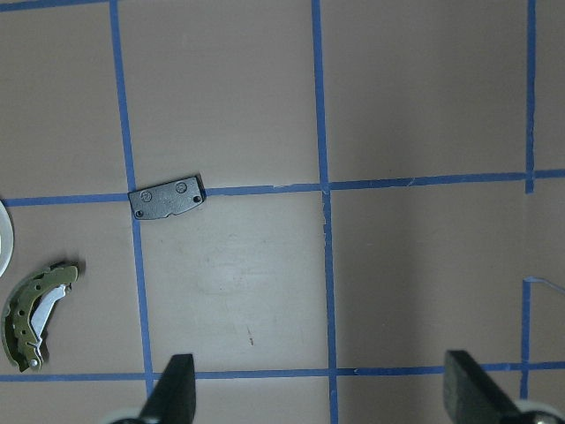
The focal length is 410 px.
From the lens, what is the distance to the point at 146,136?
49.8 centimetres

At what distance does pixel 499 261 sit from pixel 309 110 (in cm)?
29.6

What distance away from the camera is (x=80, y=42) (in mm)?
488

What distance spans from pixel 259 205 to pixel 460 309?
0.281m

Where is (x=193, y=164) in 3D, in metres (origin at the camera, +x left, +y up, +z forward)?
(0.113, 0.057, 0.500)

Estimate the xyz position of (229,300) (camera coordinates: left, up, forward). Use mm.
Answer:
(73, -114, 518)

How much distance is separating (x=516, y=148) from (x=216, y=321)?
42.3cm

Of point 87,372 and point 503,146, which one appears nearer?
point 503,146

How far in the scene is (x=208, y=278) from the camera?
51.6 centimetres

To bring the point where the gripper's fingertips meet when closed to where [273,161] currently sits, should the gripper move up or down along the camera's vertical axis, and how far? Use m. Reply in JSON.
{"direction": "up", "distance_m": 0.119}

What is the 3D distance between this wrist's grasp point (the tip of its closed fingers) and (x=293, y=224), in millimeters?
346

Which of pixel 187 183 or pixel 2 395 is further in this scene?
pixel 2 395

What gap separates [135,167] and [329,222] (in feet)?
0.815

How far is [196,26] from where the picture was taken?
1.578 ft

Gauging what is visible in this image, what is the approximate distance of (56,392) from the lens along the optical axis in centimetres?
54.3

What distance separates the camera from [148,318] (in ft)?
1.723

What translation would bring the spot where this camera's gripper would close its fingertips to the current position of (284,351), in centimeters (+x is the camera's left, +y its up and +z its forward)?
(1.4, -12.1, 36.3)

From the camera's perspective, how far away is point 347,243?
0.504 meters

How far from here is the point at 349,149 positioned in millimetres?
491

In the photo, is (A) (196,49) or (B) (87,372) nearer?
(A) (196,49)

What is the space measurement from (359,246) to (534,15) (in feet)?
1.090

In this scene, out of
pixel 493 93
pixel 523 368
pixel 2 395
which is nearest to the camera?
pixel 493 93

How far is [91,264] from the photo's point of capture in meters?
0.520

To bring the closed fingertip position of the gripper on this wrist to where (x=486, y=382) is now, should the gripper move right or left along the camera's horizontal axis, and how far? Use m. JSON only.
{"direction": "right", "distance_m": 0.048}

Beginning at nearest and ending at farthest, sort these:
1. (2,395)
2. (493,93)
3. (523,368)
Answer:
(493,93) → (523,368) → (2,395)

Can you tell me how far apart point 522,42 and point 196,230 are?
44.3 cm

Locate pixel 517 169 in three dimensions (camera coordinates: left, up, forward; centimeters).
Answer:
(-27.6, 5.0, 48.6)
